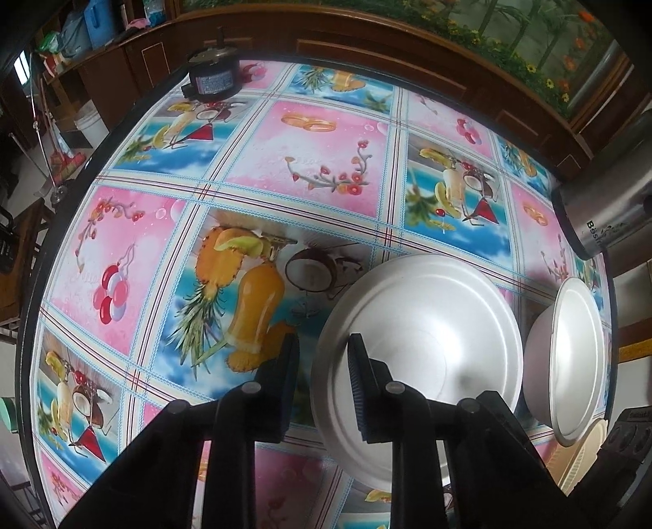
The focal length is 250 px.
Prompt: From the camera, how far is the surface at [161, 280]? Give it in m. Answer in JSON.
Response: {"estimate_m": 0.150}

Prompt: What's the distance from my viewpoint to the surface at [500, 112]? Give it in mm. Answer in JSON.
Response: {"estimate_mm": 678}

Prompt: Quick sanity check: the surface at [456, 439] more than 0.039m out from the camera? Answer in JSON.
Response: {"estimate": true}

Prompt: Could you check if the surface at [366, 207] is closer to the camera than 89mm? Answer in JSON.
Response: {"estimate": false}

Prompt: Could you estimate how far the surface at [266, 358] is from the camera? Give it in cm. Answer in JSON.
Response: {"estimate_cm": 14.4}

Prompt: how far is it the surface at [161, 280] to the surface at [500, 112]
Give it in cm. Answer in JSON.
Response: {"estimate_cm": 121.2}

